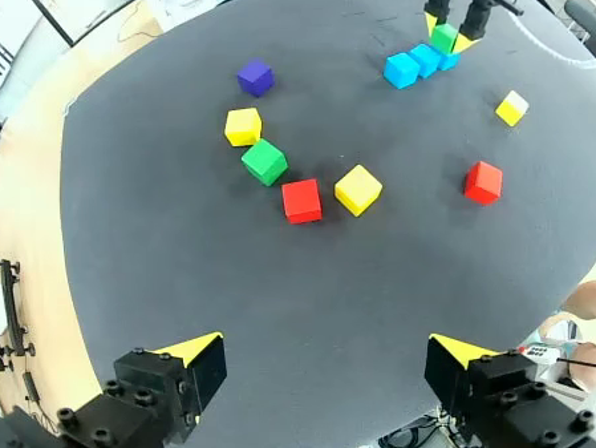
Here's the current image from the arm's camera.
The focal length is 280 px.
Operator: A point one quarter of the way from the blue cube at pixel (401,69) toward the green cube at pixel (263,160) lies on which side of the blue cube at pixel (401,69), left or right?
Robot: left
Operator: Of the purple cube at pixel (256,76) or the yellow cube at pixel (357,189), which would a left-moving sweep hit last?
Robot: the purple cube
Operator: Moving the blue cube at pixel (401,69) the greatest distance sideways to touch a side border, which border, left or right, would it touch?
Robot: left
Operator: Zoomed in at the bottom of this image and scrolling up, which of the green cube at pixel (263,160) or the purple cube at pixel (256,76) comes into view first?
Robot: the green cube
